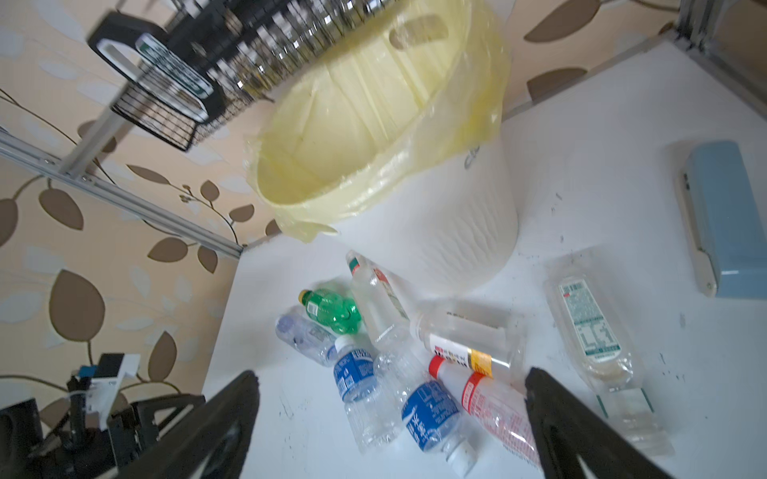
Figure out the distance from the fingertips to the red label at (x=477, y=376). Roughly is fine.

28 centimetres.

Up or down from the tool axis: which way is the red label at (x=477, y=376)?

Down.

